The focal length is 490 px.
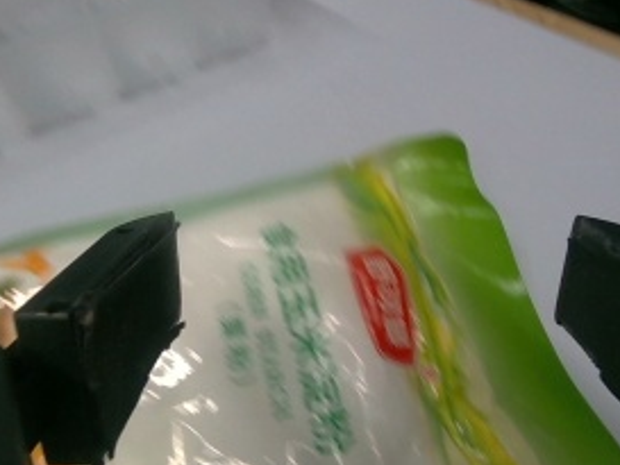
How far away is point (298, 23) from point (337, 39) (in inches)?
1.33

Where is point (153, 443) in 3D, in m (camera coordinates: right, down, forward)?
(-0.041, 0.056, 0.131)

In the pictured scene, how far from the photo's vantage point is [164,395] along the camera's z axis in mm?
138

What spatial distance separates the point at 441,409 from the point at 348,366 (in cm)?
2.8

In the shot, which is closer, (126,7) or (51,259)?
(51,259)

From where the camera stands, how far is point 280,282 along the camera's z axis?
15.3cm

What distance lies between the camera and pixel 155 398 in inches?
5.42

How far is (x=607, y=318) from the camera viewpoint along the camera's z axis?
8.1cm

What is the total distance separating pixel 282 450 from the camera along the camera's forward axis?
133 mm

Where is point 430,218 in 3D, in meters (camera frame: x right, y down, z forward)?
(0.045, -0.005, 0.185)

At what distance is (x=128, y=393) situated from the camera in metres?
0.075

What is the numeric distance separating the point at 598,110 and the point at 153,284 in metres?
0.265

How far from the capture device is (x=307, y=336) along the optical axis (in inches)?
5.76

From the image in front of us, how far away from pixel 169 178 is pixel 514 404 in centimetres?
17.3

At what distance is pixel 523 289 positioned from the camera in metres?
0.179

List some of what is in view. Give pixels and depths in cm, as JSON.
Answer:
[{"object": "bag", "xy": [316, 332], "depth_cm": 14.7}]

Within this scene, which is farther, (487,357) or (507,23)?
(507,23)

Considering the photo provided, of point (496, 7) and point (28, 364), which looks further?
point (496, 7)
